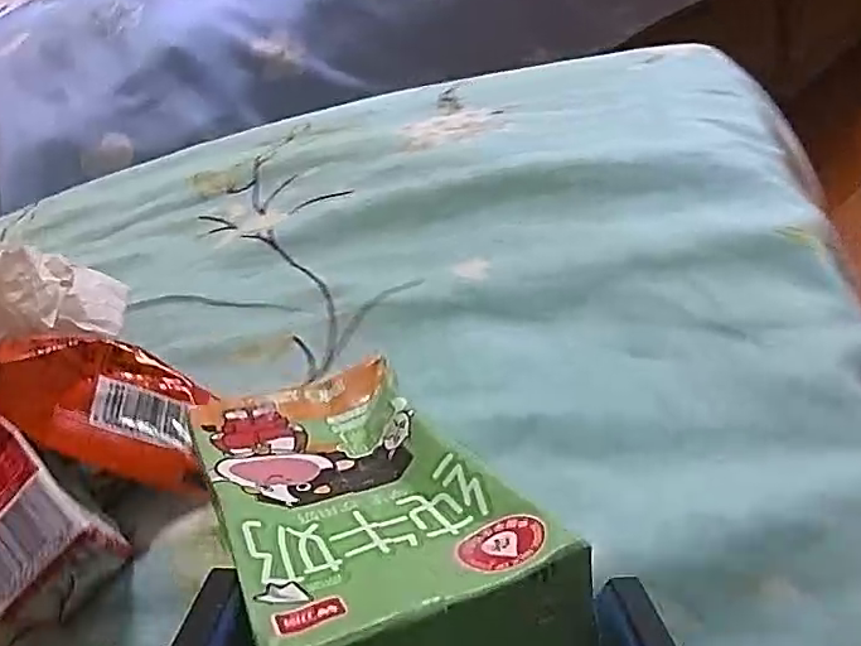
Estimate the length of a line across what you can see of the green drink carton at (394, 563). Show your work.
Actual size ≈ 4.7 cm
Endpoints: (243, 607), (555, 517)
Size in the image = √((555 - 243)² + (607 - 517)²) = 325 px
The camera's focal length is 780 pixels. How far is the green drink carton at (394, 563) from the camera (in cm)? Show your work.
Depth = focal length × actual size / size in the image = 780 × 4.7 / 325 = 11.3 cm
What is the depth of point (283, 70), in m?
0.538
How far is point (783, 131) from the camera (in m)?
0.280
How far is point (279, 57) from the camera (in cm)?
53.4
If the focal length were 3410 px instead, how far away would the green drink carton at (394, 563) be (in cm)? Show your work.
Depth = focal length × actual size / size in the image = 3410 × 4.7 / 325 = 49.3 cm
